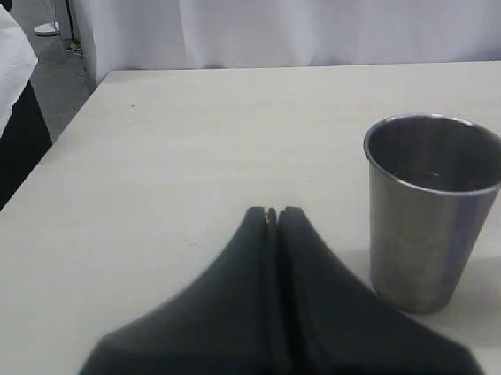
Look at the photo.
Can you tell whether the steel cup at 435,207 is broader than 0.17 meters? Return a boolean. false
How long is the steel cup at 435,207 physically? My estimate is 0.134 meters.
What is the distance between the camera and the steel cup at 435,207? That's 0.244 meters.
